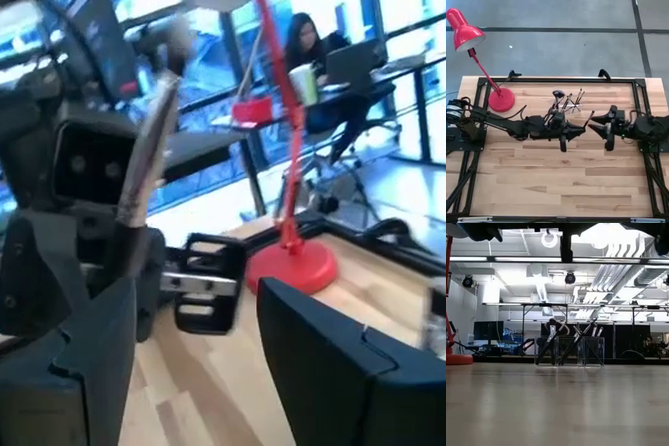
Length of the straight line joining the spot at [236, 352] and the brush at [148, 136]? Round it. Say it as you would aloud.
Forty-three centimetres
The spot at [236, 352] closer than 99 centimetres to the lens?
Yes
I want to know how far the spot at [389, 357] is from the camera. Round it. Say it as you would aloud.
Seven centimetres
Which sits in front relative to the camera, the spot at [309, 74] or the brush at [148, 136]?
The brush at [148, 136]
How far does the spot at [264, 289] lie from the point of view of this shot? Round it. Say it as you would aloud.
Ten centimetres
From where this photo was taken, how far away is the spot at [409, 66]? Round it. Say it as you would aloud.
Two hundred fifty-nine centimetres
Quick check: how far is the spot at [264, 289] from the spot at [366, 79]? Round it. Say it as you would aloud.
Two hundred seventy-five centimetres
